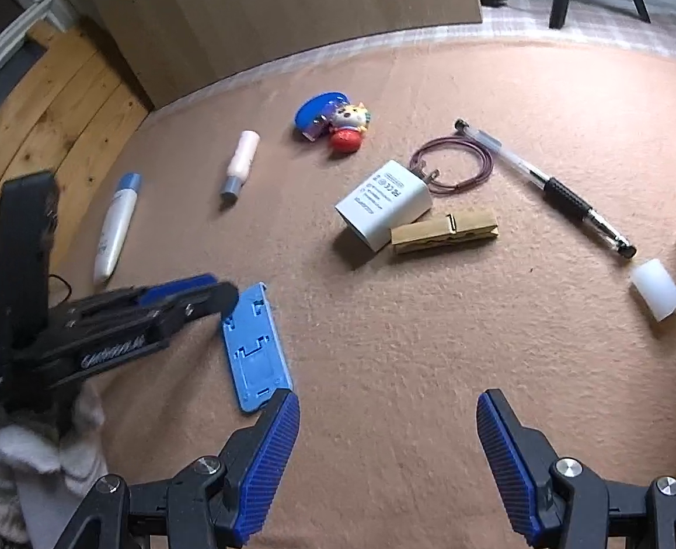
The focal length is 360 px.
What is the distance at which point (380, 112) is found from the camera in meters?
0.28

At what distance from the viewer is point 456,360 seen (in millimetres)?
166

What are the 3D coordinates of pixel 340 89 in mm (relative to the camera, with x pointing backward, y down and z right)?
(-318, -180, -3)

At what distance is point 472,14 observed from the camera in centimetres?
29.8

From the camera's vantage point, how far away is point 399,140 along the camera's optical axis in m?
0.25

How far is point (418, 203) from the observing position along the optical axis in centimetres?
20.1

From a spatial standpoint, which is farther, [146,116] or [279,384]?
[146,116]

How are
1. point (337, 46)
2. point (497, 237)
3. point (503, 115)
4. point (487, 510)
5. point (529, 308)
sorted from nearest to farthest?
point (487, 510) → point (529, 308) → point (497, 237) → point (503, 115) → point (337, 46)

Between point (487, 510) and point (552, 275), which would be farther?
point (552, 275)

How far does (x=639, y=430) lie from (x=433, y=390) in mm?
107

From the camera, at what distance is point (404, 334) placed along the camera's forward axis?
0.18 metres

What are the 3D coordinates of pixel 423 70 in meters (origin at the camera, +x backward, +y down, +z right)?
(-0.284, -0.187, 0.071)

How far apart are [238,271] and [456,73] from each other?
243 mm

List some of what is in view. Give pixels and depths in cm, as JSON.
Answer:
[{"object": "blue plastic plate", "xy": [256, 347], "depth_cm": 21.4}, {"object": "charger", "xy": [384, 202], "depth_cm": 20.0}, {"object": "brown felt mat", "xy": [443, 341], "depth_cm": 17.3}]

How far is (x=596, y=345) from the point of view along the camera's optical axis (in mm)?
138

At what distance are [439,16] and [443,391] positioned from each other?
38.3cm

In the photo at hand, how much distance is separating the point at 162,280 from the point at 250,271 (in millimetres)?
107

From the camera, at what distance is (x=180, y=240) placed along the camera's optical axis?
1.020 ft
